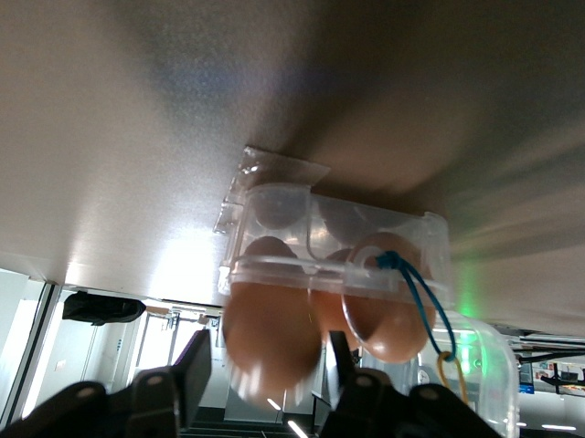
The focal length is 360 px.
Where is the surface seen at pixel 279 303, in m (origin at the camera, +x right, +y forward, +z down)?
(-0.006, 0.133, 0.031)

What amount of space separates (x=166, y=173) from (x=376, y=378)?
11.0cm

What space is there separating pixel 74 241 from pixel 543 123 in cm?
36.7

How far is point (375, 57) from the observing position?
0.232 ft

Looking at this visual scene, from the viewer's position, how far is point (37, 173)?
163 millimetres

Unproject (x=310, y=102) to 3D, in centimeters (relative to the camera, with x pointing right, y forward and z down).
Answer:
(0.4, 8.8, -2.9)

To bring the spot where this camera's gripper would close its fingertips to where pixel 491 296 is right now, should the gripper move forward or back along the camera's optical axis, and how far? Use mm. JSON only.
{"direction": "forward", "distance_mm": 171}

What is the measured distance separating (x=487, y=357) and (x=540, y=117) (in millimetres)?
114

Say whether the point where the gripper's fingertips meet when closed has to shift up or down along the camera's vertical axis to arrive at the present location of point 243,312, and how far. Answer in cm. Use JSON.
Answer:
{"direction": "up", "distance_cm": 2.5}

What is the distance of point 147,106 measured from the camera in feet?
0.322

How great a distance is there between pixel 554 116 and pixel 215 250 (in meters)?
0.246

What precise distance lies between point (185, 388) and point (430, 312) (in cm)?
9.5

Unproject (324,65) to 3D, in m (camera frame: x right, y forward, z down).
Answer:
(0.006, 0.075, -0.033)

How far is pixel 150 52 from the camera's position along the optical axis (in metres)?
0.078

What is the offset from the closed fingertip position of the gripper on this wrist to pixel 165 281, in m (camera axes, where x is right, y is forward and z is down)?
(-0.213, 0.448, 0.046)

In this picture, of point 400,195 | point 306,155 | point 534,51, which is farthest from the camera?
point 400,195

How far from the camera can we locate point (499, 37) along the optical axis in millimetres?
63

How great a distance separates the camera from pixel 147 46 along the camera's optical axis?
76 mm

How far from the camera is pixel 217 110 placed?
96 millimetres

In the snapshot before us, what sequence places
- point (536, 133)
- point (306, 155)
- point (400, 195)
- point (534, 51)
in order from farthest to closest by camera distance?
point (400, 195) > point (306, 155) > point (536, 133) > point (534, 51)

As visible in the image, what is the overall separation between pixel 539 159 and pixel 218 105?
3.56 inches

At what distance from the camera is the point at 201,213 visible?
191mm

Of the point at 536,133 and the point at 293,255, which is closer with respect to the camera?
the point at 536,133

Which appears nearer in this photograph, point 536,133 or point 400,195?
point 536,133

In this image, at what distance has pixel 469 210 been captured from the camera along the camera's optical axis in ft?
0.461

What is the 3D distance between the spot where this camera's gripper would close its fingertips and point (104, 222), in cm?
15.3

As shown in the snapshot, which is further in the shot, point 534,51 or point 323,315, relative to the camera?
point 323,315
